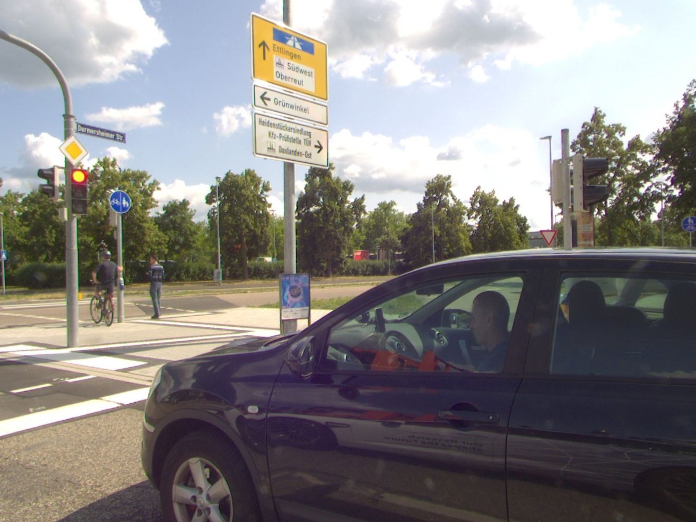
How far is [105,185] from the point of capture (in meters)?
39.5

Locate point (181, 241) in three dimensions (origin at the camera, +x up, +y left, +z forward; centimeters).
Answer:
(171, 1520, 4776)

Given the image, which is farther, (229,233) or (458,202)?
(458,202)

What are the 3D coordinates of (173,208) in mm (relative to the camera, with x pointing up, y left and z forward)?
(4633, 15917, 47889)

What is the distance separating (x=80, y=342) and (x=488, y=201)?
222ft

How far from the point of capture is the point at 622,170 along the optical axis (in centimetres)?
3694

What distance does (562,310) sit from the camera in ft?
6.22

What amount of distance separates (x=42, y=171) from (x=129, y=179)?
35.2 metres

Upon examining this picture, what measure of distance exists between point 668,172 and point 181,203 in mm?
39771

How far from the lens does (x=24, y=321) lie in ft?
47.0

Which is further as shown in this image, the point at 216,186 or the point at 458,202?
the point at 458,202

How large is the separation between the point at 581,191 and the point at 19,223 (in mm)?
58723

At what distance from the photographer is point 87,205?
31.9ft

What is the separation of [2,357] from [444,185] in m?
63.1

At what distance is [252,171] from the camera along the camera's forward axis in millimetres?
46198

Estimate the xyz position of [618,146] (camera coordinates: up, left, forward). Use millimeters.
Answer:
(7568, -18580, 35572)

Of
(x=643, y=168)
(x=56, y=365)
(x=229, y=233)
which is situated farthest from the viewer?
(x=229, y=233)

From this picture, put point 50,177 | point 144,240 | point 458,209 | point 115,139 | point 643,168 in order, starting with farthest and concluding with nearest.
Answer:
1. point 458,209
2. point 144,240
3. point 643,168
4. point 115,139
5. point 50,177

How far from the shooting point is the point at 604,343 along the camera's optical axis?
9.88 feet

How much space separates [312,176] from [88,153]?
4413 centimetres

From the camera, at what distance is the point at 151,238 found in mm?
41039

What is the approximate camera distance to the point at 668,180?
1233 inches

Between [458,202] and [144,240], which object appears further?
[458,202]
